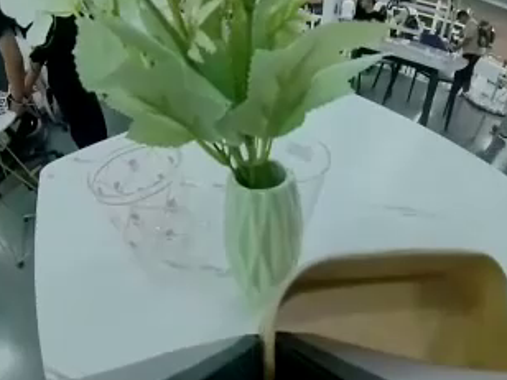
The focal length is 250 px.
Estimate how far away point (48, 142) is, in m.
1.950
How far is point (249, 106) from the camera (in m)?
0.086
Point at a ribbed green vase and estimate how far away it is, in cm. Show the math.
Position in the image: (260, 236)
Edges: (224, 238), (302, 238)
Apparent span = 302 - 224 = 78 px
Real span ≈ 4.7 cm
Distance = focal length * real span / apparent span = 250 * 4.7 / 78 = 15.1 cm
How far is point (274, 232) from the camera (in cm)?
13.8
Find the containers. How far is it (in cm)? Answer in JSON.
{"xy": [417, 303], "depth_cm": 14.2}
